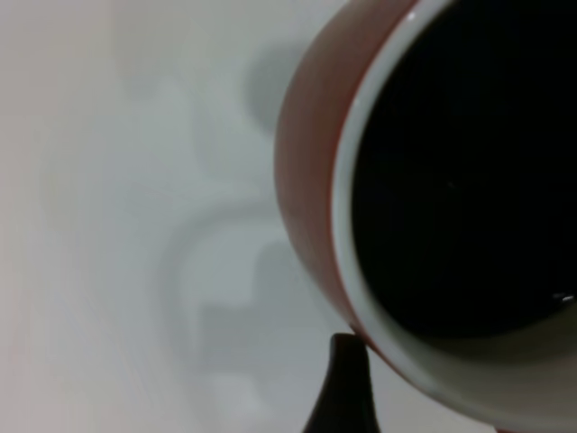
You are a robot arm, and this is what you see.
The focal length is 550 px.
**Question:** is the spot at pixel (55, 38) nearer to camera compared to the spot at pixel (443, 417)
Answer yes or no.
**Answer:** yes

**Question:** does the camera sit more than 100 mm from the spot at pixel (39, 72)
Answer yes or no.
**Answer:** yes

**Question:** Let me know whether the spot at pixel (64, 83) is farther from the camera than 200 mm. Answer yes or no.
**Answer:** no

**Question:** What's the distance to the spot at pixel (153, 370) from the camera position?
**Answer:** 185 mm

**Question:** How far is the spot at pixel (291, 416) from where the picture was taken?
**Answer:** 191 mm

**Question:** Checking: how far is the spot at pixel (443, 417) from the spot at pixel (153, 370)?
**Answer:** 101 mm

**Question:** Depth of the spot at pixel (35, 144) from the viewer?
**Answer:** 169 mm

